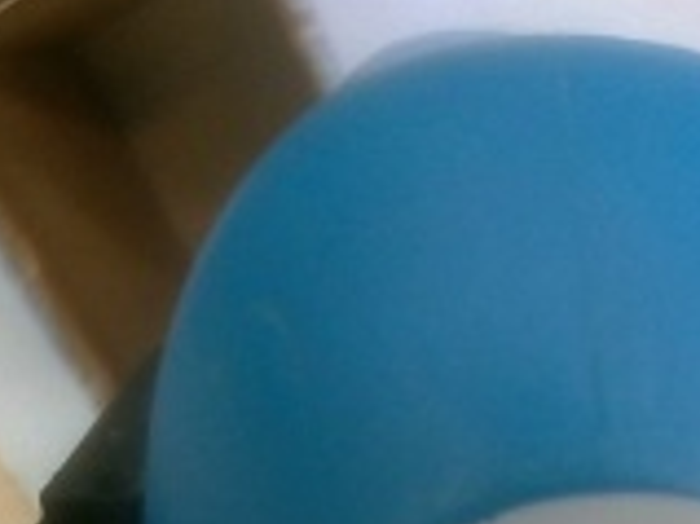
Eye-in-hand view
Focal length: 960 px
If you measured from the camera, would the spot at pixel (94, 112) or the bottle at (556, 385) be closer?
bottle at (556, 385)
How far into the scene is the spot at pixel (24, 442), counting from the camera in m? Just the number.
0.452
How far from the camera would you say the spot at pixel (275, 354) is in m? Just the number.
0.082
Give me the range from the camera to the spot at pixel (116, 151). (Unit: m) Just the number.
0.396
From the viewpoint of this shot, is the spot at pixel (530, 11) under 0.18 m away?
No
